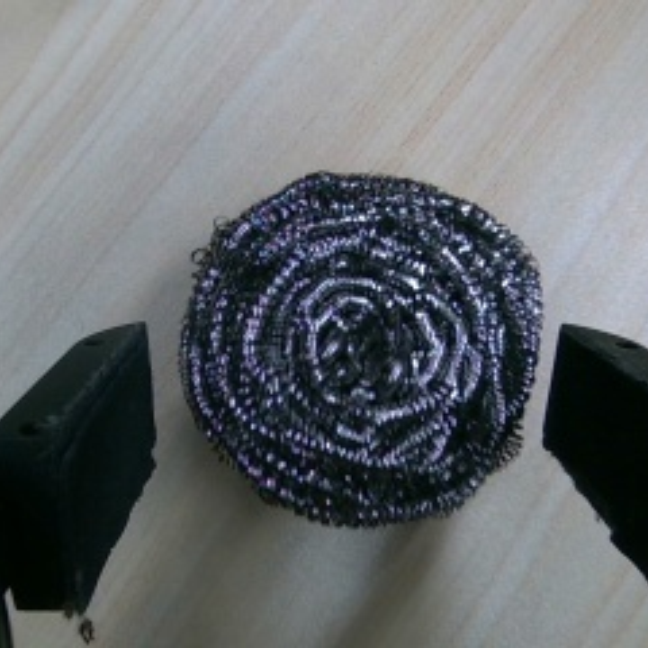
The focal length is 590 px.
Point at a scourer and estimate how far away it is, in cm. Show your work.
Location: (363, 365)
Endpoints: (183, 319), (529, 381)
Apparent span = √((529 − 183)² + (381 − 319)²) = 352 px
Physical span ≈ 5.4 cm
Distance = focal length × physical span / apparent span = 590 × 5.4 / 352 = 9.1 cm
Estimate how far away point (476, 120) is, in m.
0.131
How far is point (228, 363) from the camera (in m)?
0.088
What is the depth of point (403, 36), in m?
0.132
